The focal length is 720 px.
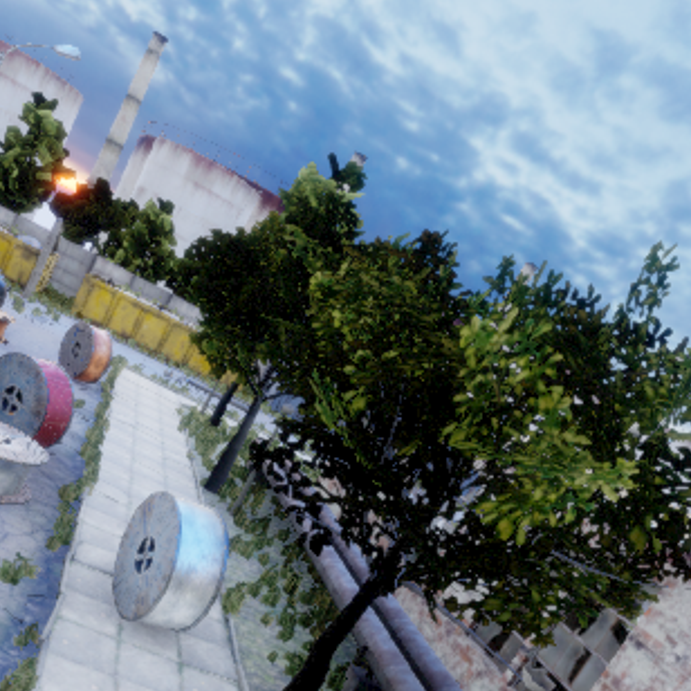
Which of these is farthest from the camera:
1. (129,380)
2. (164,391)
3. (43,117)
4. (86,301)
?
(43,117)

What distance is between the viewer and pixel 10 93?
74449 mm

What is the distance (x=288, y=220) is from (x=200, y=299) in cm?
302

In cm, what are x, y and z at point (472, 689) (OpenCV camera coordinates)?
(258, 704, 1412)

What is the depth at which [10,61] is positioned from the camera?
74.2m

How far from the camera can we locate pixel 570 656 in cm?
1697

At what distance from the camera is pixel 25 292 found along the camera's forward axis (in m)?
39.9

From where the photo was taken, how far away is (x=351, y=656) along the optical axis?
1374 cm

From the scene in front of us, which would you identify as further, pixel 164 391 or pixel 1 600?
pixel 164 391

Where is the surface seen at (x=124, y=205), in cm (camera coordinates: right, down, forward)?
(-1698, -1026, 5542)

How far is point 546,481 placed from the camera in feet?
23.6

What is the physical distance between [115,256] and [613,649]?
4056 cm

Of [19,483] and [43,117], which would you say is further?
[43,117]

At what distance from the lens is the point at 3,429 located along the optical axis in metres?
13.2

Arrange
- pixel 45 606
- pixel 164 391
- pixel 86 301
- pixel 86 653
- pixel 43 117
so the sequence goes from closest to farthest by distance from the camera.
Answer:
pixel 86 653, pixel 45 606, pixel 164 391, pixel 86 301, pixel 43 117

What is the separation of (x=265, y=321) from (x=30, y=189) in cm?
3701

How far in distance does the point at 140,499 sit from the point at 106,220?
44.3 metres

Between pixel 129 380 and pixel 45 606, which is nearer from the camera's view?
pixel 45 606

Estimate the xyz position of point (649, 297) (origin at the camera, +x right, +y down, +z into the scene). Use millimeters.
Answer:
(3121, -397, 8429)

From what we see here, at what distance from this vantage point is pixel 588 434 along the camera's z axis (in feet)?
25.3

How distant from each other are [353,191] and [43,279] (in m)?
23.8

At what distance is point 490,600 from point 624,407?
100 inches

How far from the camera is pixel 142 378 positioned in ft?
112
